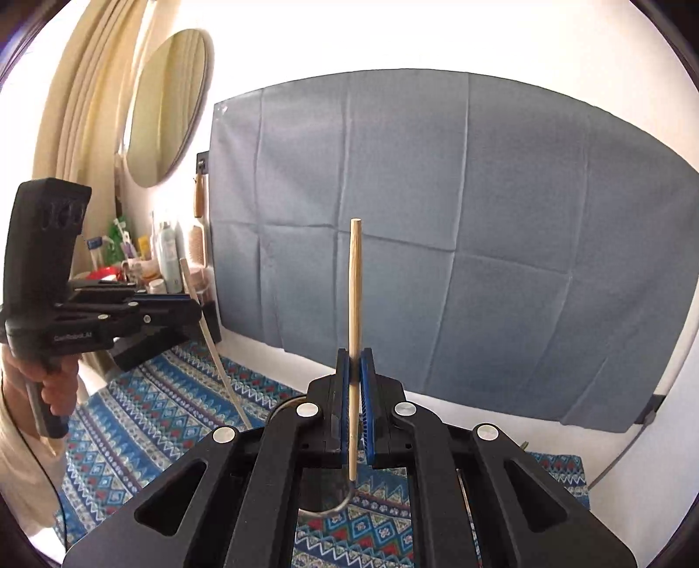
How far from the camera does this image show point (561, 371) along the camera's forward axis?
37.1 cm

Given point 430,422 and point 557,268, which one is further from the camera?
point 557,268

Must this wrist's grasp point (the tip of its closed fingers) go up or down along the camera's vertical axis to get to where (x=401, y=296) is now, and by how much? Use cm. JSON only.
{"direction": "up", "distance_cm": 2.7}

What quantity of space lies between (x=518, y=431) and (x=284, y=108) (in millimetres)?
830

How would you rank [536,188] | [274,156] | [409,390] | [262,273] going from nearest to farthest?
[536,188], [274,156], [409,390], [262,273]

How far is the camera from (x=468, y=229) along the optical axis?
0.382m

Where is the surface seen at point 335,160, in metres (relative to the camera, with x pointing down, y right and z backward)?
(-0.229, -0.023, -0.435)

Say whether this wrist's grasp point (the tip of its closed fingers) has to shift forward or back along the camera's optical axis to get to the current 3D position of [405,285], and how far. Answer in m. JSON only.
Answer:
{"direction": "forward", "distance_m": 0.325}

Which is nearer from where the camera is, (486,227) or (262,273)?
(486,227)

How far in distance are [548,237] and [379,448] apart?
41.9 centimetres

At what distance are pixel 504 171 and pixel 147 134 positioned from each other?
105.1 cm

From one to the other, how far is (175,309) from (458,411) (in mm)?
529

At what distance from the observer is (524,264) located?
35.7cm

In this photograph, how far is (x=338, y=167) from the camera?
1.433 feet

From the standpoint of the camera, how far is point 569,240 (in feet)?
1.023

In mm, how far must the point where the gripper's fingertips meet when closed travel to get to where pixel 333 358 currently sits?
464

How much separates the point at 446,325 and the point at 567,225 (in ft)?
0.893

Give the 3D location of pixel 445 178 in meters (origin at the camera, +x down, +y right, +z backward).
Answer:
(-0.173, 0.150, -0.372)

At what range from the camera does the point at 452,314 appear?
43.4 cm

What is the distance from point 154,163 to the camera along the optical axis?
2.099ft

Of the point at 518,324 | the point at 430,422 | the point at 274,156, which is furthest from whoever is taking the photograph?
the point at 274,156

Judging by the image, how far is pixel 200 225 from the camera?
24.20 inches

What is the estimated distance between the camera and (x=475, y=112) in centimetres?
31.3

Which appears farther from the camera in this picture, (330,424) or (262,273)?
(262,273)

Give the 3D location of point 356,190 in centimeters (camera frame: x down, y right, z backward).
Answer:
(-17.1, 1.4, -43.7)

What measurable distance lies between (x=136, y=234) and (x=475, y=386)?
1.231 metres

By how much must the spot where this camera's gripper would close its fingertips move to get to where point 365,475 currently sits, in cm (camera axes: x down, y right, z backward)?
(25.3, 2.6, -22.0)
